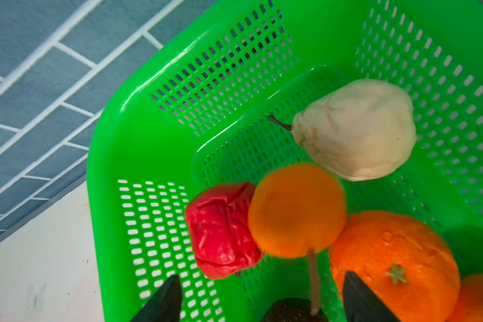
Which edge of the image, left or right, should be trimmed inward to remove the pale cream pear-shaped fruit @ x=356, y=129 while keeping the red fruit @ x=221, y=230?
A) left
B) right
B) right
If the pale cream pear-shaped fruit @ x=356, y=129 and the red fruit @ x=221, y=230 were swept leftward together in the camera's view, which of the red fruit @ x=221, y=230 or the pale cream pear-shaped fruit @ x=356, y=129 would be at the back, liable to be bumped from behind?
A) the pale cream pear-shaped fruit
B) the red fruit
A) the pale cream pear-shaped fruit
